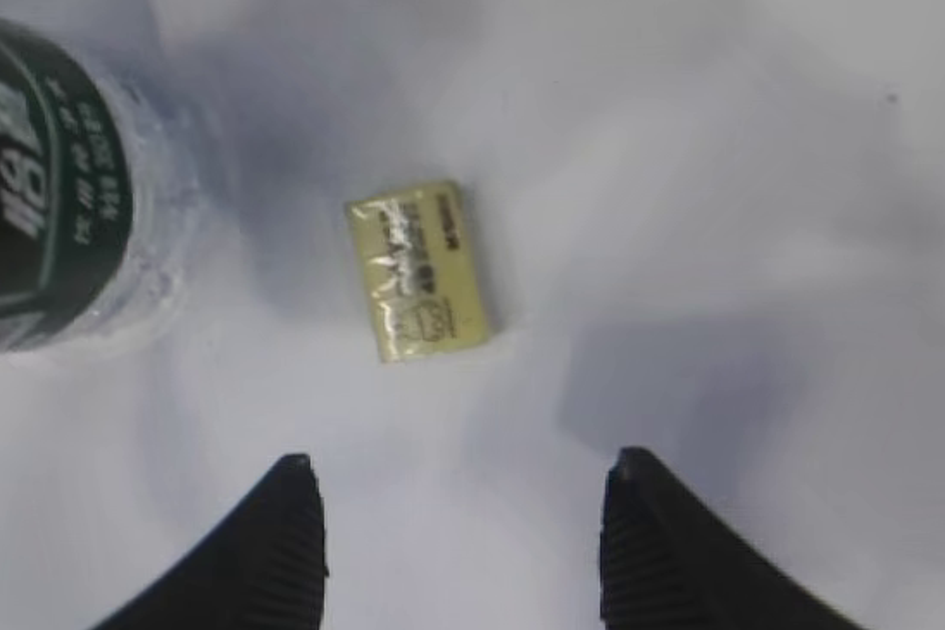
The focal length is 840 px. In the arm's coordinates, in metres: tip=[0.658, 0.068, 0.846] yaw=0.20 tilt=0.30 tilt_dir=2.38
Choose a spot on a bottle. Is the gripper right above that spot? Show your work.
Bottle: pixel (56, 185)
Going straight down, the gripper lands at: (497, 377)
Error right in the image ≈ -0.061 m
Error up in the image ≈ 0.041 m
Image right, in the arm's axes = (cos(yaw), sin(yaw)) = (cos(0.20), sin(0.20)) = (0.980, 0.199)
Image up, in the arm's axes = (-sin(yaw), cos(yaw)) = (-0.199, 0.980)
Move = error right × image right + error up × image up = -0.061 × (0.980, 0.199) + 0.041 × (-0.199, 0.980) = (-0.068, 0.028) m
New position = tip + move = (0.658, 0.068) + (-0.068, 0.028) = (0.590, 0.096) m
Length of the move = √((-0.068)² + 0.028²) = 0.074 m
Lined up (within 0.02 m)? 0.074 ≥ 0.02, so no
